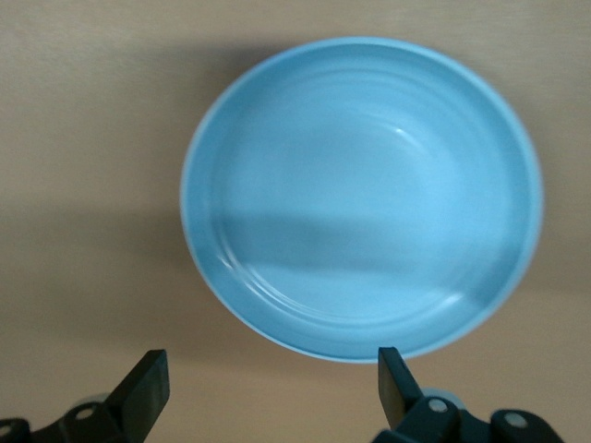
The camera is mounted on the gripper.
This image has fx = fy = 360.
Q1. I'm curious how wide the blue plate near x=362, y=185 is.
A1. 19.4 centimeters

